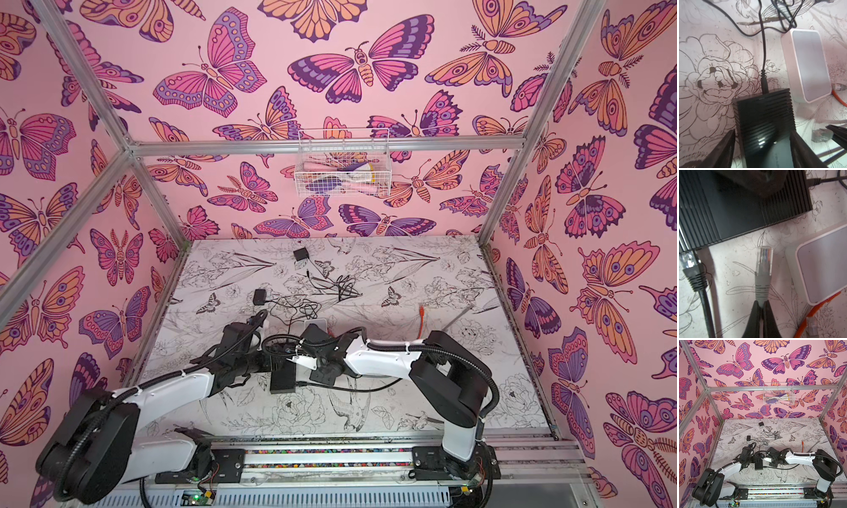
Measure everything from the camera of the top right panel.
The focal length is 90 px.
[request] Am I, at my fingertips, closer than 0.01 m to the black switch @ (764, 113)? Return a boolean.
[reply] false
